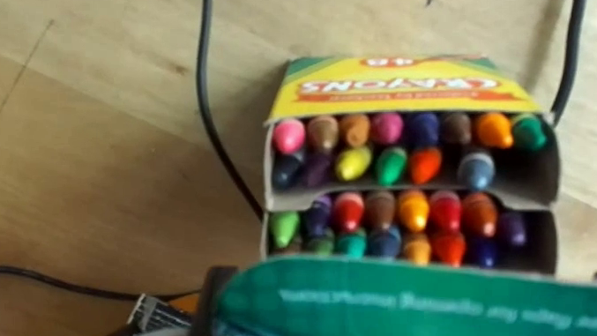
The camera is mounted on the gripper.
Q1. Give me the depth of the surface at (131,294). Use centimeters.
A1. 29.4 centimeters

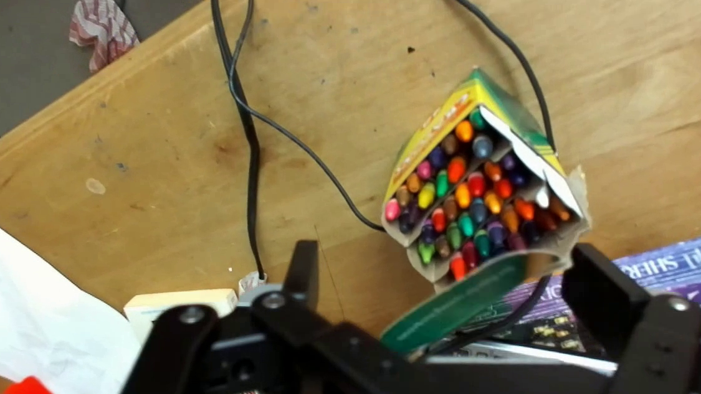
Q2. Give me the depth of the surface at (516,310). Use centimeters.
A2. 26.3 centimeters

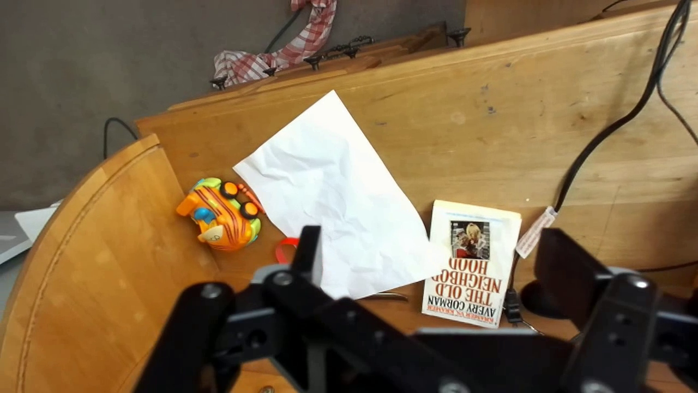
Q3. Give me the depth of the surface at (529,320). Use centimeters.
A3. 54.0 centimeters

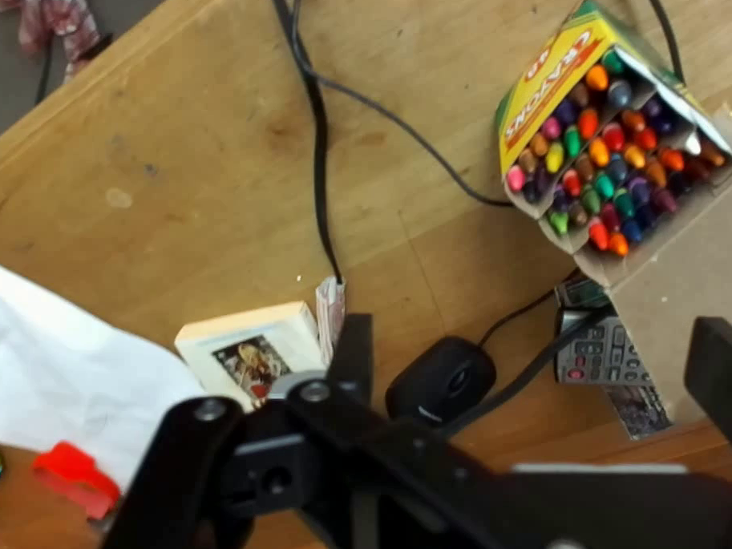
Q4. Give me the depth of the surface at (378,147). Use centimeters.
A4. 35.8 centimeters

